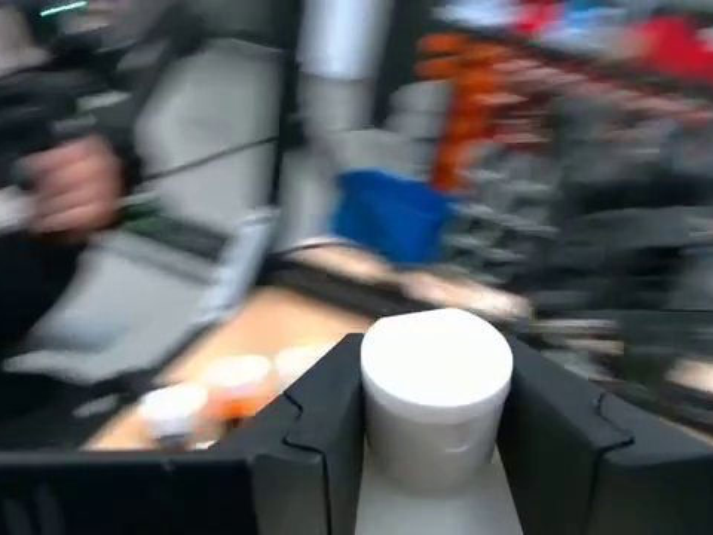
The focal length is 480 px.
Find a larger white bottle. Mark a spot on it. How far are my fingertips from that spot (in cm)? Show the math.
Where the fingertips would meet: pixel (422, 352), depth ≈ 10.9 cm
Larger white bottle: pixel (437, 390), depth ≈ 8.1 cm
Ahead = object depth - fingertip depth = 8.1 - 10.9 = -2.8 cm
Right of the fingertips ≈ 0.0 cm
Down from the fingertips ≈ 0.2 cm
Straight-line distance = √(ahead² + right² + down²) = √((-2.8)² + 0.0² + 0.2²) = 2.8 cm
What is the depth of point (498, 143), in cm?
218.6
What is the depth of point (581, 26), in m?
2.043
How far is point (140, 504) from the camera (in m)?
0.036
